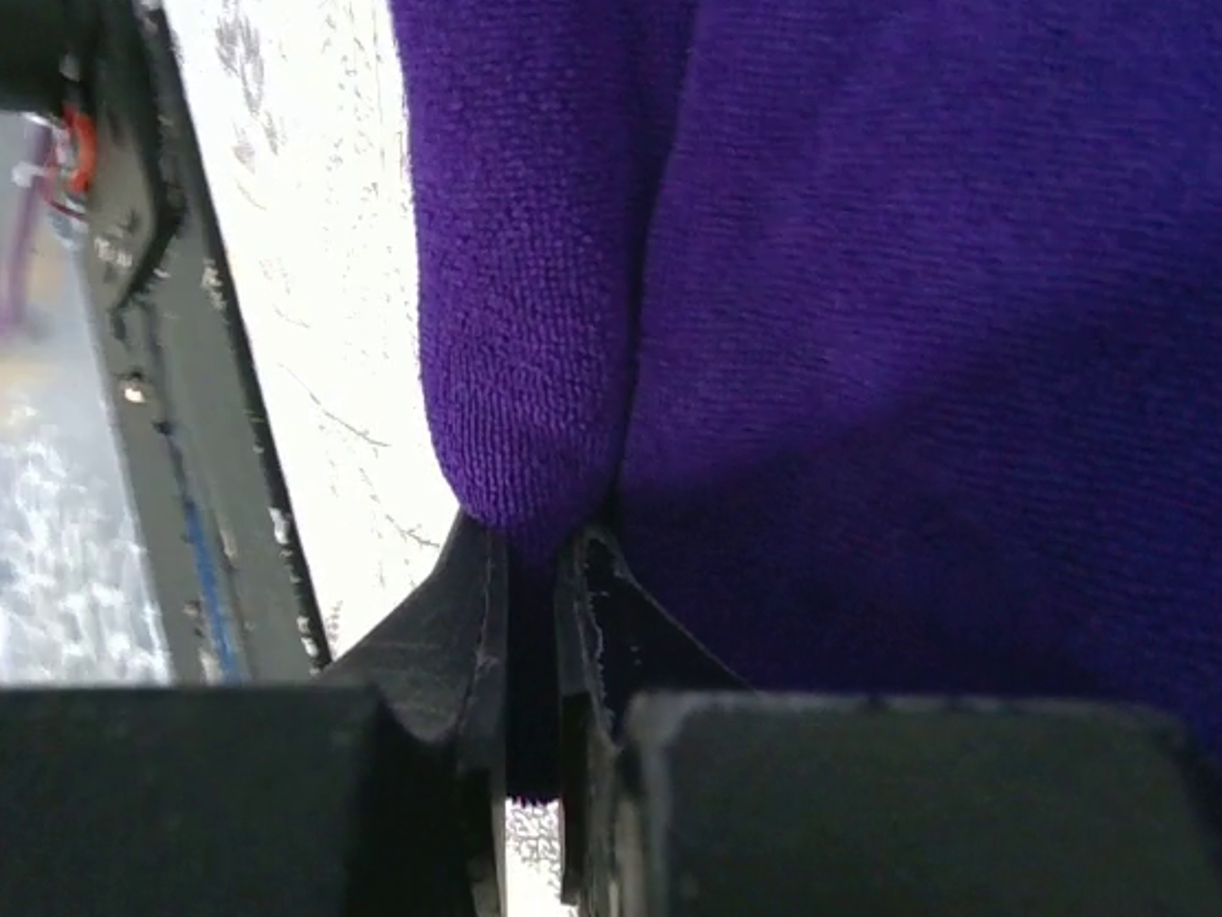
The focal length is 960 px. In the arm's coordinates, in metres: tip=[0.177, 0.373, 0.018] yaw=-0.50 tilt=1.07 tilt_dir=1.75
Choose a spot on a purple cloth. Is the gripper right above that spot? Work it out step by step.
Purple cloth: at (1034, 194)
Going straight down, the gripper lands at: (571, 504)
Offset right in the image: about 0.068 m
Offset up in the image: about 0.045 m
Image right, in the arm's axes = (cos(yaw), sin(yaw)) = (cos(-0.50), sin(-0.50)) = (0.878, -0.479)
Image up, in the arm's axes = (-sin(yaw), cos(yaw)) = (0.479, 0.878)
Move = offset right * image right + offset up * image up = 0.068 * (0.878, -0.479) + 0.045 * (0.479, 0.878) = (0.081, 0.007) m
Target = tip + move = (0.177, 0.373) + (0.081, 0.007) = (0.258, 0.380) m
Length of the move = sqrt(0.081^2 + 0.007^2) = 0.081 m
Lined up (within 0.02 m)? 0.081 >= 0.02, so no
